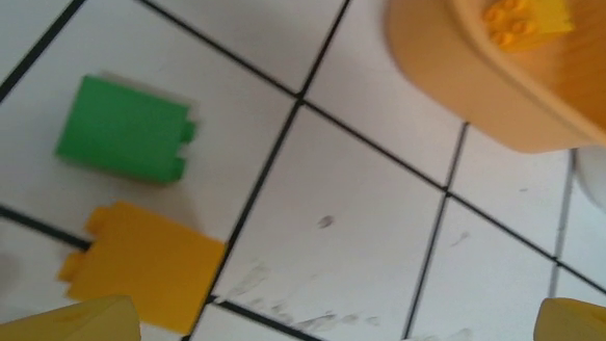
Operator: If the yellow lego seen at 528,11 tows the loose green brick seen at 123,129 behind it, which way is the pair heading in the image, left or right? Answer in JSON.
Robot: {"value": "right"}
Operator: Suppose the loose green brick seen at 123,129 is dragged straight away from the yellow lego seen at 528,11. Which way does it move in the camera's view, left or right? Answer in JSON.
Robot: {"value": "left"}
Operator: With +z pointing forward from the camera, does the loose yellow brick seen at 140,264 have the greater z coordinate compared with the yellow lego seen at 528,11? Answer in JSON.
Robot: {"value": "no"}
